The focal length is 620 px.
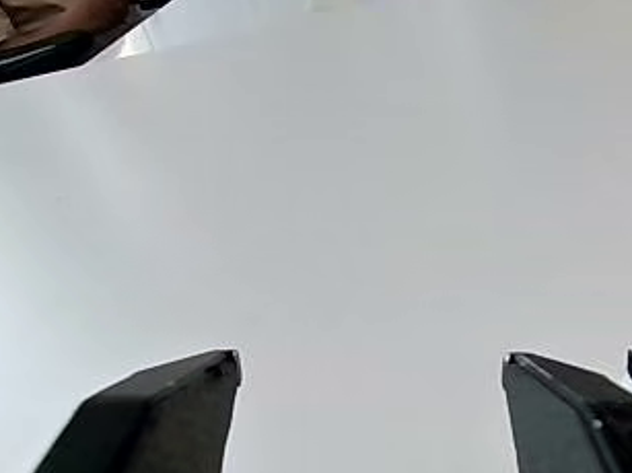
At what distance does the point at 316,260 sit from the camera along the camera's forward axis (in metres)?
0.260

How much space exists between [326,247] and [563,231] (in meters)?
0.097

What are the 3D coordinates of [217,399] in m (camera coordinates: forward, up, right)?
(0.094, -0.025, -0.015)

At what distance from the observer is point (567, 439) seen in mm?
68

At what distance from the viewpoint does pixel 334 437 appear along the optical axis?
17.6 cm

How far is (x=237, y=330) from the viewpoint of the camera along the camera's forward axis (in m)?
0.236

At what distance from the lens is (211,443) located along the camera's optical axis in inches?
3.54

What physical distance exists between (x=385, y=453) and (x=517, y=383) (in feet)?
0.278

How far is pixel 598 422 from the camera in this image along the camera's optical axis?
0.063 metres

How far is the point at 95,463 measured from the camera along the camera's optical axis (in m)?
0.064

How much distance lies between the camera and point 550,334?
0.180m

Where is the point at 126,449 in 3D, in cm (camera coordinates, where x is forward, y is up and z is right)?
(6.6, -2.3, -2.0)

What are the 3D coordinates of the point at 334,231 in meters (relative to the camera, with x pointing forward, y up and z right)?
(0.274, 0.002, 0.008)

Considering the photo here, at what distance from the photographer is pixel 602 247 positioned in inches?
8.18
